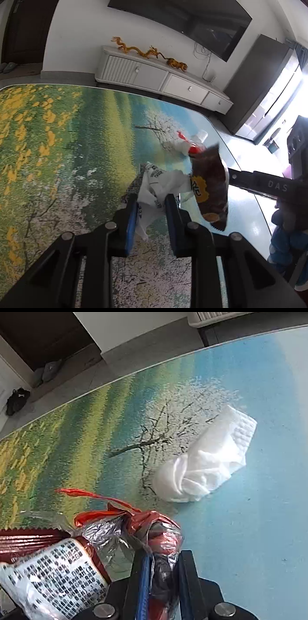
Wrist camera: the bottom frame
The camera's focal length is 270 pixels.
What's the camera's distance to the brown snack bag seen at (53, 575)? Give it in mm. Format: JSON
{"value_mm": 102}
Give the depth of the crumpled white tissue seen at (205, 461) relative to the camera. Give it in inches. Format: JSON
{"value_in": 6.0}
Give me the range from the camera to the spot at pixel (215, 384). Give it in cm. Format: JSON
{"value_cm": 23.4}
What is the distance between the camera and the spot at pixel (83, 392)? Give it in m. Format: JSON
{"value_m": 1.571}
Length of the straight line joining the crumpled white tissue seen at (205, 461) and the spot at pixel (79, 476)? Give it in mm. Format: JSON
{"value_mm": 141}
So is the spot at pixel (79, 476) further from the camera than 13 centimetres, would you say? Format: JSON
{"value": true}
